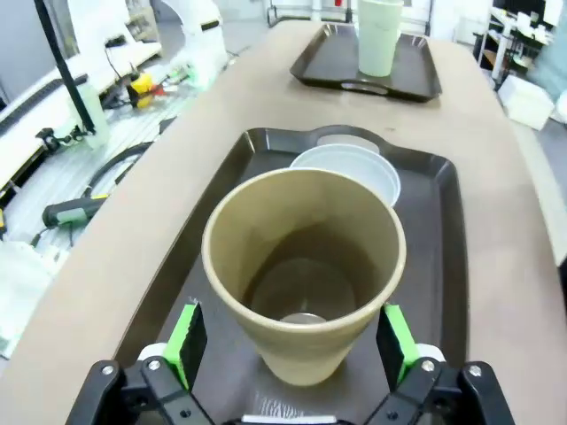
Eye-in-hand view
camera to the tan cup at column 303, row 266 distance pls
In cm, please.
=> 18.5cm
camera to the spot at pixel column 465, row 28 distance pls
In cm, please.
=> 304.5cm
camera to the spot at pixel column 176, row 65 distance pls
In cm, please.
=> 85.1cm
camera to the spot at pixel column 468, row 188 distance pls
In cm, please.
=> 37.7cm
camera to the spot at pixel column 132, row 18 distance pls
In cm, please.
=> 253.7cm
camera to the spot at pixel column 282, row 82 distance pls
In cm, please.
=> 57.9cm
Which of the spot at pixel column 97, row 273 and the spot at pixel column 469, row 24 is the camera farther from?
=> the spot at pixel column 469, row 24
